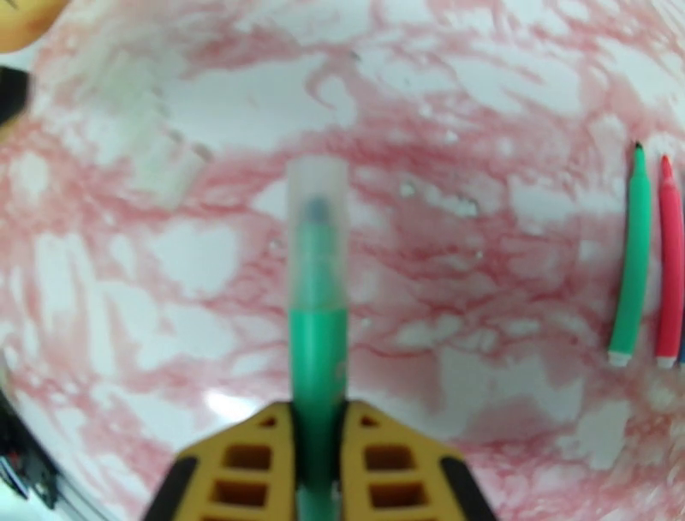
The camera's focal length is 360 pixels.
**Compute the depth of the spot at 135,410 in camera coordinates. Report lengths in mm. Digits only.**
177

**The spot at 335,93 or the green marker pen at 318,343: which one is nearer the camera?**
green marker pen at 318,343

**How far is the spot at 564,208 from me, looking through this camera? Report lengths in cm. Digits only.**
14.7

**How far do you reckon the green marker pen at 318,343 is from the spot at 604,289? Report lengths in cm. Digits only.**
15.3

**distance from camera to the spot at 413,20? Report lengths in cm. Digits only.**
18.2

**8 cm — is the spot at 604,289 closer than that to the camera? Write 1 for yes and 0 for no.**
0

